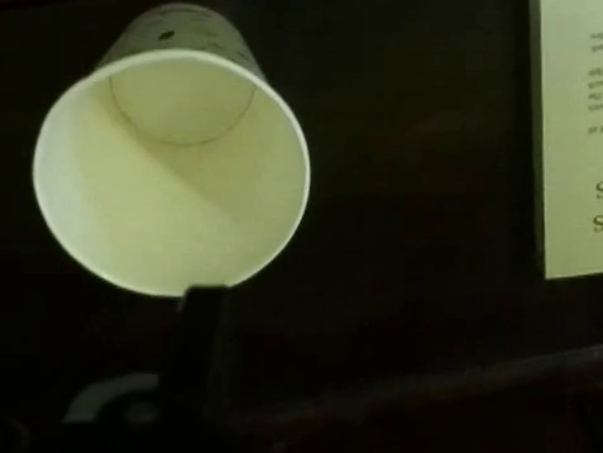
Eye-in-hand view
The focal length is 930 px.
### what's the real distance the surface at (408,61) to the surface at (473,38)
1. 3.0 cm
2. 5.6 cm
1

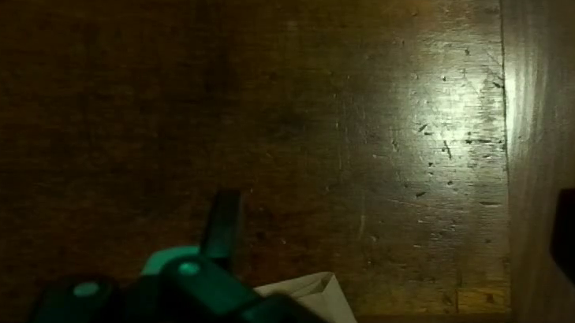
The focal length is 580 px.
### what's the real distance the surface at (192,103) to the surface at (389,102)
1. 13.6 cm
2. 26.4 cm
1

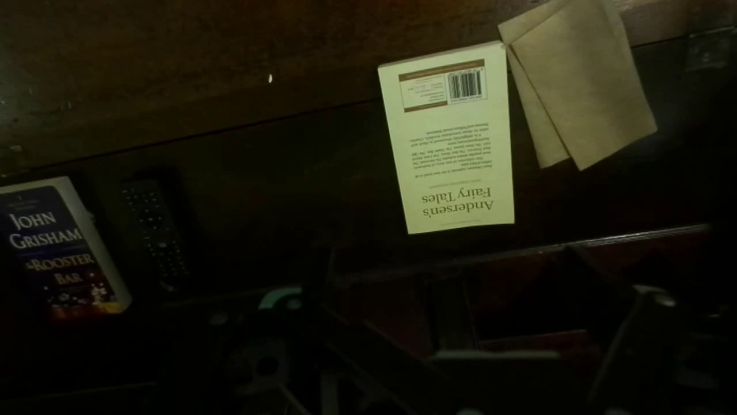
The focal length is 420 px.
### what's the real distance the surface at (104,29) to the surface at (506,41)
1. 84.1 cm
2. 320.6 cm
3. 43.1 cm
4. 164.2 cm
3

